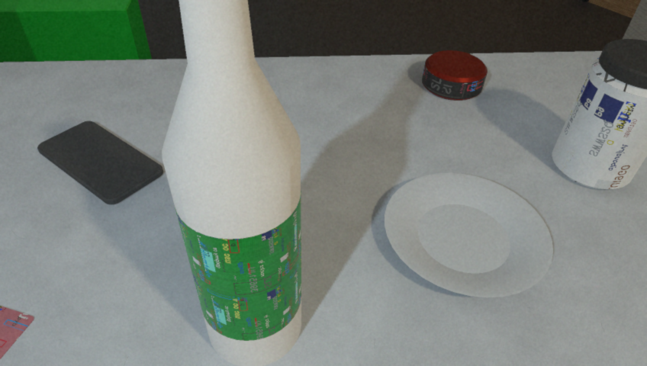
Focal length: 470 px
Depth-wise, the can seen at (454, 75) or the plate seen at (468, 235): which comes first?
The plate.
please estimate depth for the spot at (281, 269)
About 29.8 centimeters.
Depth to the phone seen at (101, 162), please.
About 52.0 centimeters.
